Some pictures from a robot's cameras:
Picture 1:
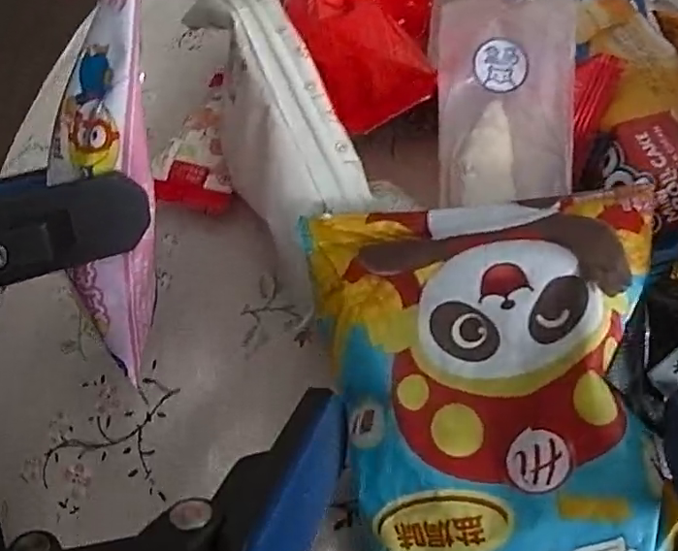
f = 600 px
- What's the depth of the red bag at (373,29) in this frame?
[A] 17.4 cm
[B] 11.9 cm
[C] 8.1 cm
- [A] 17.4 cm
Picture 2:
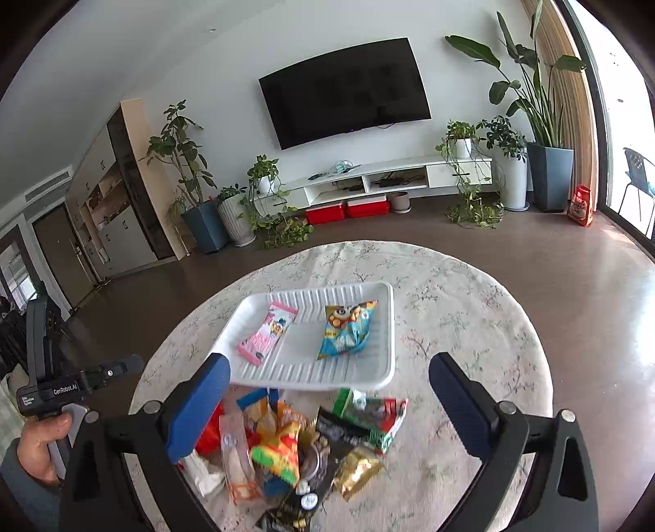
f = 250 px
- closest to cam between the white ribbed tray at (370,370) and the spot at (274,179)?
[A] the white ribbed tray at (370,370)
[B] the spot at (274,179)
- [A] the white ribbed tray at (370,370)
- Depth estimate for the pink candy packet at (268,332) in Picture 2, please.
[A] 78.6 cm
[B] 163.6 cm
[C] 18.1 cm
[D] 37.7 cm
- [D] 37.7 cm
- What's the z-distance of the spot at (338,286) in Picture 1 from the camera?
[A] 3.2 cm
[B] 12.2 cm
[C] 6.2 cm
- [B] 12.2 cm
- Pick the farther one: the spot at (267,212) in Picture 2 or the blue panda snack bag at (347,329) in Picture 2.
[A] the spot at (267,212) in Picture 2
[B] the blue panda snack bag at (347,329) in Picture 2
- [A] the spot at (267,212) in Picture 2
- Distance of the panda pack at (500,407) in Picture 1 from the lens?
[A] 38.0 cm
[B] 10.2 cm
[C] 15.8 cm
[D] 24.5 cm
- [B] 10.2 cm
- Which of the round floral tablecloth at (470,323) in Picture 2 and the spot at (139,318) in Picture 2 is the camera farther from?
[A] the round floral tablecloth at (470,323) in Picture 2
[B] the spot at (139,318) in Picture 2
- [B] the spot at (139,318) in Picture 2
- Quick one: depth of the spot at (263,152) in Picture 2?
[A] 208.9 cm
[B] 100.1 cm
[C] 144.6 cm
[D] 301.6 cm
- [A] 208.9 cm
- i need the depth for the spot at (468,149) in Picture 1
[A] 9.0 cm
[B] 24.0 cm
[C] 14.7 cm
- [C] 14.7 cm
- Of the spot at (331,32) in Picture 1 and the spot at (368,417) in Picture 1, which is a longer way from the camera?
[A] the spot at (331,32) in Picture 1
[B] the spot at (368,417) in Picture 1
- [A] the spot at (331,32) in Picture 1
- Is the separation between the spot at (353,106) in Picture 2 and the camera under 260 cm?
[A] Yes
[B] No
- [A] Yes
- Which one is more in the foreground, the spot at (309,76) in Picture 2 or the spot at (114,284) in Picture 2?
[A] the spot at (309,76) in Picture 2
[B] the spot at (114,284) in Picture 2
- [A] the spot at (309,76) in Picture 2
